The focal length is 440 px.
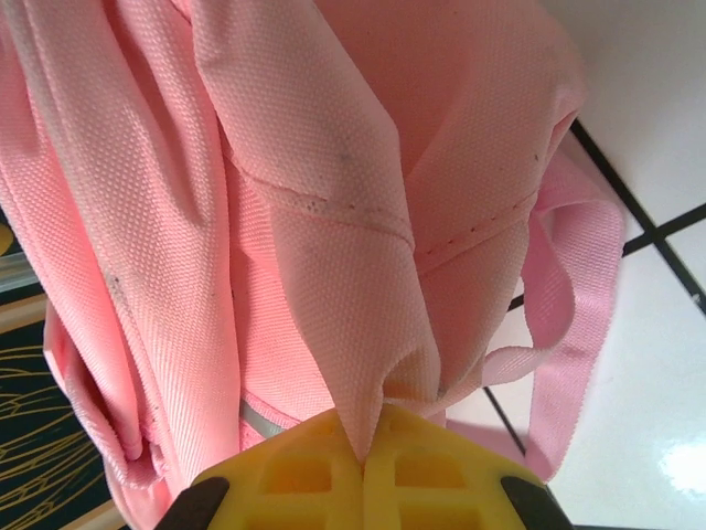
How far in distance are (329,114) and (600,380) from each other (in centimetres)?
14.9

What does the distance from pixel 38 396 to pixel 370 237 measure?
79.8 centimetres

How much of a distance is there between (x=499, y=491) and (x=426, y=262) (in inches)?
1.75

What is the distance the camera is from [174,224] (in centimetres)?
8.2

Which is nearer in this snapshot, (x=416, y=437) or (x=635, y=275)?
(x=416, y=437)

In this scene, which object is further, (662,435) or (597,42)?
(662,435)

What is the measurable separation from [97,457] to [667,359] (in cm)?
76.5

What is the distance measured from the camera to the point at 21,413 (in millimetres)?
648

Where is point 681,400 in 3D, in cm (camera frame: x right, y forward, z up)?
(10.8, 14.1, -4.3)

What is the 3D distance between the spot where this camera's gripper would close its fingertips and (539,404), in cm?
12.0

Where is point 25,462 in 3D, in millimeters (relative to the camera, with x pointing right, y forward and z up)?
(-474, 626, -279)

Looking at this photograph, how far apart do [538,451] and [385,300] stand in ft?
0.532

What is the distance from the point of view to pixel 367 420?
0.071 meters

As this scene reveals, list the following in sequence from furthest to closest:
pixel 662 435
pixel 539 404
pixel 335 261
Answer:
pixel 539 404, pixel 662 435, pixel 335 261

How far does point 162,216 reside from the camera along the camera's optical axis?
0.081 metres

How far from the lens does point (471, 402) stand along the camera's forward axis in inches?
8.44

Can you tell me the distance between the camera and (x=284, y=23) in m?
0.065

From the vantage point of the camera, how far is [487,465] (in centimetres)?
6.5

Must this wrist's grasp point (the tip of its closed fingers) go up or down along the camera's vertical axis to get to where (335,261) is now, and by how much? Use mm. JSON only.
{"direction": "up", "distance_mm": 36}

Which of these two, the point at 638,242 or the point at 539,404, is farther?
the point at 539,404

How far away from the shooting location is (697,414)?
139 millimetres

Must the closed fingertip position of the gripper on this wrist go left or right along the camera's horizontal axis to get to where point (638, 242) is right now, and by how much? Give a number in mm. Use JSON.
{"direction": "right", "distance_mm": 88}

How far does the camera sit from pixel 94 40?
0.233 ft

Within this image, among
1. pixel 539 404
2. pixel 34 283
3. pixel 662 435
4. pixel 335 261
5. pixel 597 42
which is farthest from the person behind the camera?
pixel 34 283

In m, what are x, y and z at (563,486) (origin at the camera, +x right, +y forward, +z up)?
(0.092, 0.188, -0.094)

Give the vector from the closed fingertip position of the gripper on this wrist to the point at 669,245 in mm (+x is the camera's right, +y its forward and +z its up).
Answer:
(93, 37, 42)
